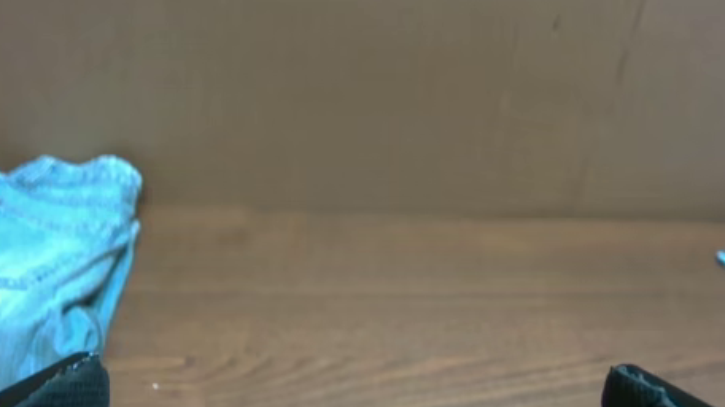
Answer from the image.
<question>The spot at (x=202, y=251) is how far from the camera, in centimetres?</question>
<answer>Around 55.0cm</answer>
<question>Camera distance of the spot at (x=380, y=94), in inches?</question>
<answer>Around 22.8in</answer>
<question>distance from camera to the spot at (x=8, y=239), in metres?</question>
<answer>Around 0.454m</answer>
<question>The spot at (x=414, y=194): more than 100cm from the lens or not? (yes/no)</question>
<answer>No</answer>
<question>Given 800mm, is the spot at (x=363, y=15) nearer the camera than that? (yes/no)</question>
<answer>Yes</answer>
